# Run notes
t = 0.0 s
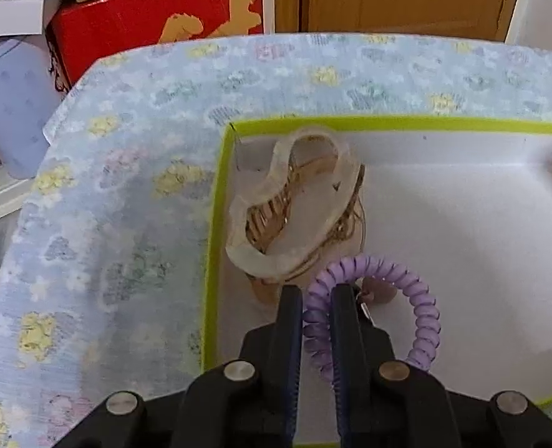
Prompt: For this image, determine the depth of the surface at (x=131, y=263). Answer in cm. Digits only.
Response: 17.9

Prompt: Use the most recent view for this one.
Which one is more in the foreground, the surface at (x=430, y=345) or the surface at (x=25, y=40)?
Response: surface at (x=430, y=345)

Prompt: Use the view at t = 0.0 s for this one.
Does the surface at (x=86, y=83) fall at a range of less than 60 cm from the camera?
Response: Yep.

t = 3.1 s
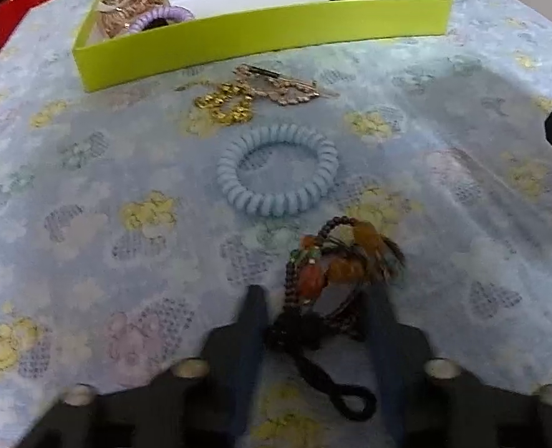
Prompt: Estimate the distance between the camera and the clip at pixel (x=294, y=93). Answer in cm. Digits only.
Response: 20.7

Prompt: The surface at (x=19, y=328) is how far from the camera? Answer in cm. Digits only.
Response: 12.7

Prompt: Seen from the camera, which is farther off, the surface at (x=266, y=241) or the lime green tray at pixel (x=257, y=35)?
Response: lime green tray at pixel (x=257, y=35)

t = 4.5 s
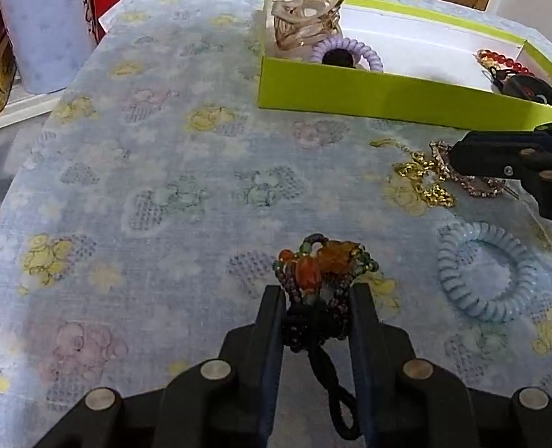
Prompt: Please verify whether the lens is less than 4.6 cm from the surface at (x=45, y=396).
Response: Nope.

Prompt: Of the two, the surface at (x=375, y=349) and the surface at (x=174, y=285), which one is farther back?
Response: surface at (x=174, y=285)

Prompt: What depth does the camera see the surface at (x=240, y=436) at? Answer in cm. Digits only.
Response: 6.5

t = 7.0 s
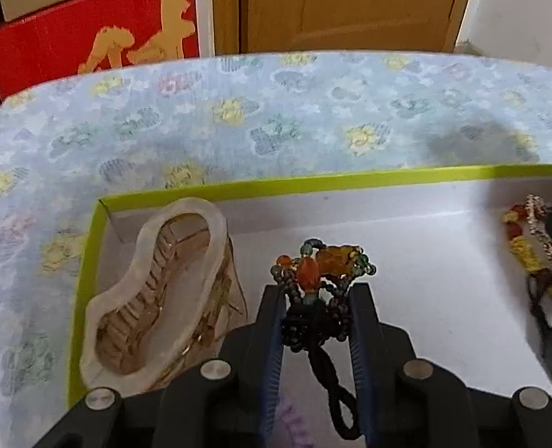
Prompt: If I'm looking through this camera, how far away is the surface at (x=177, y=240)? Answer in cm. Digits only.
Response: 15.9

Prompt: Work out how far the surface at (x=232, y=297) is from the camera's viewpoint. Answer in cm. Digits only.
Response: 15.3

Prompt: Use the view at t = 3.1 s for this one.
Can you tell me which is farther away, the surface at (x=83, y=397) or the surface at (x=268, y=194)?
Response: surface at (x=268, y=194)

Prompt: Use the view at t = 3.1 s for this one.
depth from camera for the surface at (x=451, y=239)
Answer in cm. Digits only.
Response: 14.3

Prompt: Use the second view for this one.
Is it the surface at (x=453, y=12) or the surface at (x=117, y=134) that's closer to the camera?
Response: surface at (x=117, y=134)

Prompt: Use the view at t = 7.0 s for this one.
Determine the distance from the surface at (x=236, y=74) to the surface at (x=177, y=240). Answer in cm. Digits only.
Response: 17.6

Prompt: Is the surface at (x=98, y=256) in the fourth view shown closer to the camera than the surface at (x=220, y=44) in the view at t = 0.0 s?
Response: Yep.

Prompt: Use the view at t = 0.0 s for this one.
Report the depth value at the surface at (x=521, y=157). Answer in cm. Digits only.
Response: 20.4

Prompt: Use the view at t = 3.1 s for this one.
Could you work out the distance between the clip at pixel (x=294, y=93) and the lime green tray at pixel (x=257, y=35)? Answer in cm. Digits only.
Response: 5.8

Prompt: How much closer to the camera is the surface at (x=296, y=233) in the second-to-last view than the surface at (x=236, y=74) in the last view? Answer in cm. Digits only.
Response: 12.0

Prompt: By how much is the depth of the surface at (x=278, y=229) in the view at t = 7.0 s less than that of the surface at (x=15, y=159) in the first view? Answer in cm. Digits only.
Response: 37.7

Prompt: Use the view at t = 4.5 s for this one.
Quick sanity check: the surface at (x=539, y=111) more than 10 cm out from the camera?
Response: Yep.

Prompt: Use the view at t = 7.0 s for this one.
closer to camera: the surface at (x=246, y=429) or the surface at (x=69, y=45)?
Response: surface at (x=246, y=429)

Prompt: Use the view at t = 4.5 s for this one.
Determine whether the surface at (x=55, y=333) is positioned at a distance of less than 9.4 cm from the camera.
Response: Nope.

